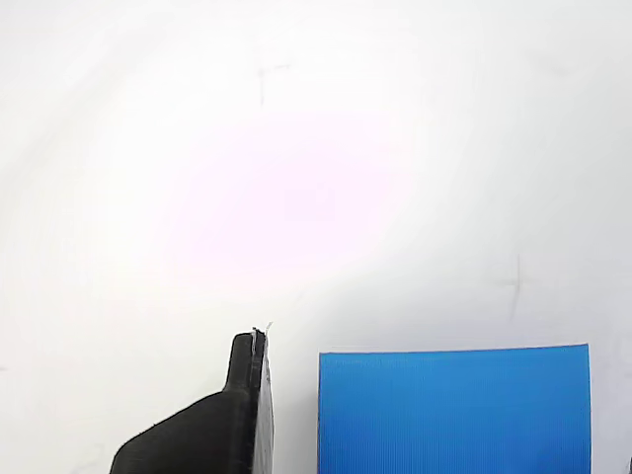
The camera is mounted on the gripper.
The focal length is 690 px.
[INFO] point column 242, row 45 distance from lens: 20 centimeters.
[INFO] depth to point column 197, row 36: 20 centimeters.
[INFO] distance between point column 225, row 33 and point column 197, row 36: 1 centimeter.
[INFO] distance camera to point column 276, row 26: 20 centimeters.
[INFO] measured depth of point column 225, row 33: 20 centimeters.
